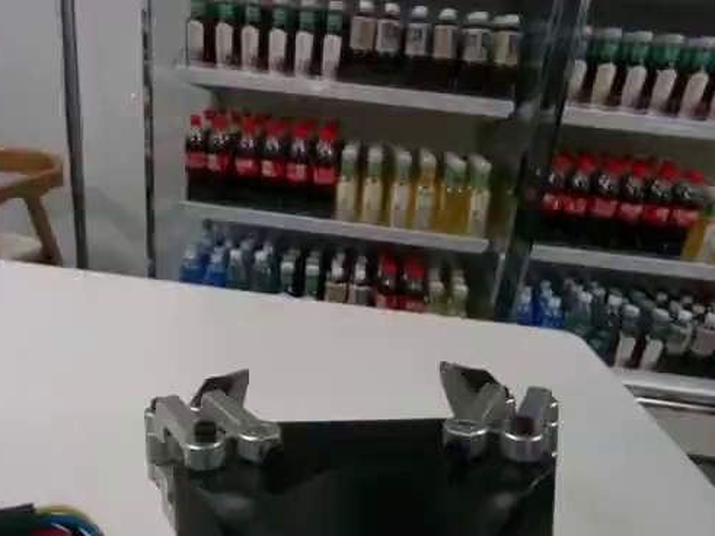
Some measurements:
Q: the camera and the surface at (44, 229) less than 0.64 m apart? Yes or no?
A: No.
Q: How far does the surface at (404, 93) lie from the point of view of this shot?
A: I'd say 1.21 m.
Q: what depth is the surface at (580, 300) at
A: Maybe 1.37 m.
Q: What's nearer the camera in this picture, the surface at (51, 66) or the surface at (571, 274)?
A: The surface at (571, 274).
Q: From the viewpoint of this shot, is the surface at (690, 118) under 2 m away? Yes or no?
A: Yes.
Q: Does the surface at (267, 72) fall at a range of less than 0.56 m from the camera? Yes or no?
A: No.
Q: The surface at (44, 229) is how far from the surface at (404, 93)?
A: Looks like 1.20 m.
